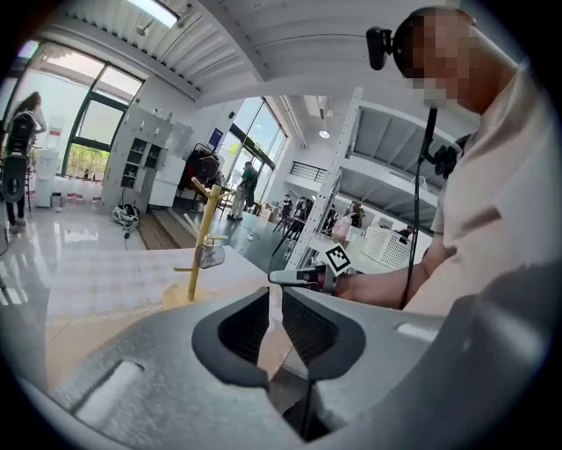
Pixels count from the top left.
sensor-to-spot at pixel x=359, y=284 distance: 0.27 meters
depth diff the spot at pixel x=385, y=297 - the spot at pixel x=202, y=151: -2.31 meters
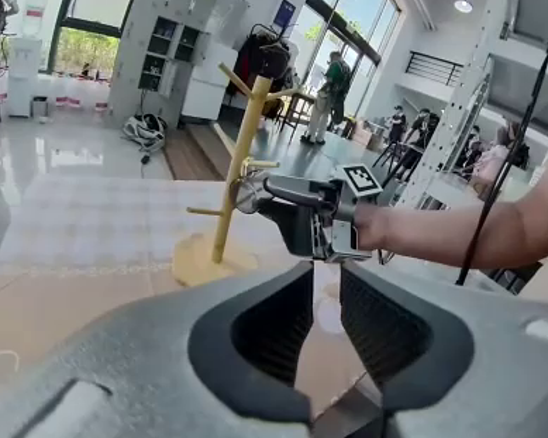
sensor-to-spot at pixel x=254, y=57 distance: 2.45 meters
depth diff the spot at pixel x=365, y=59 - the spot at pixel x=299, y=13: 1.59 meters
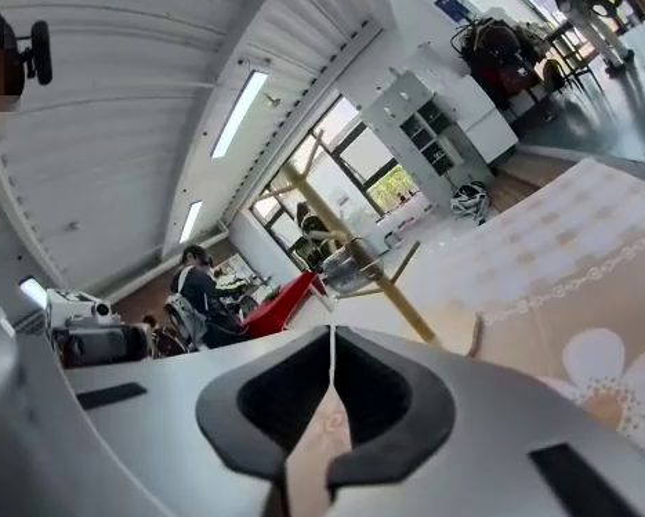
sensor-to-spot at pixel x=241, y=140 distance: 2.96 meters
